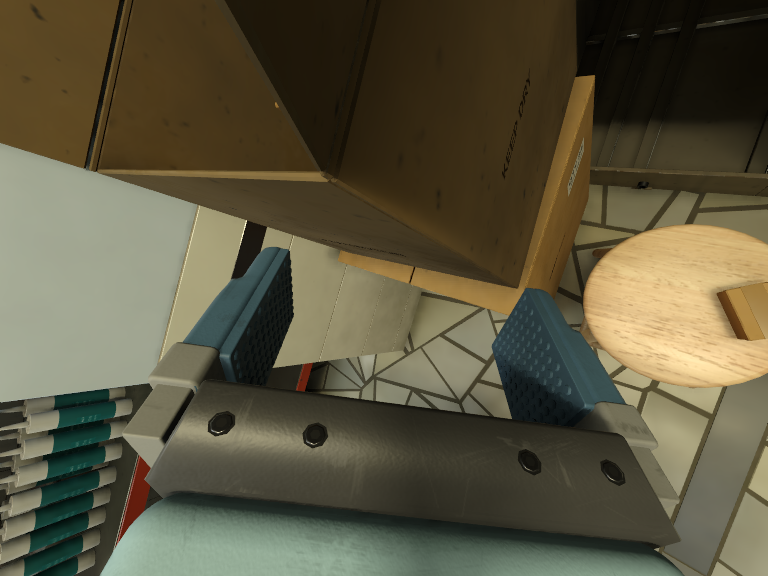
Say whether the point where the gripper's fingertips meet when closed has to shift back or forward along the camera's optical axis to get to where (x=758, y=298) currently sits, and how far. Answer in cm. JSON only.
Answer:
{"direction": "forward", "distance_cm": 32.5}

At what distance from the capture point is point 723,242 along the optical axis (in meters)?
0.514

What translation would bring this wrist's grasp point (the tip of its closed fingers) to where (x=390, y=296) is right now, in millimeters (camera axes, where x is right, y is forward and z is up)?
(17, 991, -25)

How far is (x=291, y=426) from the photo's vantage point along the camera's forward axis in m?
0.058

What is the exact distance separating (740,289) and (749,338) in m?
0.075

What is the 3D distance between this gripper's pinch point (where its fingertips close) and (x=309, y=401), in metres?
0.074

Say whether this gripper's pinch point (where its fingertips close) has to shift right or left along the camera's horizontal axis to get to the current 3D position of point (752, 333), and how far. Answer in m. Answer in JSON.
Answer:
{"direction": "right", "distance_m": 0.552}

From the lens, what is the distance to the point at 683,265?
540 mm

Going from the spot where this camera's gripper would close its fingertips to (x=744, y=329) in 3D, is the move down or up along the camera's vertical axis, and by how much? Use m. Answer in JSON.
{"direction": "down", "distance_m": 0.057}

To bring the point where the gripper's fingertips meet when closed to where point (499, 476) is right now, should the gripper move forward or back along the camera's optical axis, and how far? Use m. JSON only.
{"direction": "back", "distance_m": 0.074}

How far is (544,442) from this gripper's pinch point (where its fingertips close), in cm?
7.7

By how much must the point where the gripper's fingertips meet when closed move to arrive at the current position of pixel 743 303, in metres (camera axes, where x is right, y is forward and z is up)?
(0.548, 0.333, -0.018)

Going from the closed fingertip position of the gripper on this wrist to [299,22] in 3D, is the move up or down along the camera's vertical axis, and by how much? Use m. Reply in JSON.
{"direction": "up", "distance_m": 0.072}

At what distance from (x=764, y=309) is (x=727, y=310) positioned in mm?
43

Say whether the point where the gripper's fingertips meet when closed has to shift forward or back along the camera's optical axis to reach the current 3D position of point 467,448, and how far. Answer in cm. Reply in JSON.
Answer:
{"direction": "back", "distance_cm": 7.0}

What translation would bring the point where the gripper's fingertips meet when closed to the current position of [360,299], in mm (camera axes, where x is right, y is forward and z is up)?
(-85, 850, -31)

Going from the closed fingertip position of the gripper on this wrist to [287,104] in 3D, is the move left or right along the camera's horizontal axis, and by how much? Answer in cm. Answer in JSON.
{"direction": "left", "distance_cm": 3.4}

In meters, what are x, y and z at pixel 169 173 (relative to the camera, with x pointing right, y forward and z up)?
(-0.177, 0.247, 0.095)

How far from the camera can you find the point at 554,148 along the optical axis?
0.525m
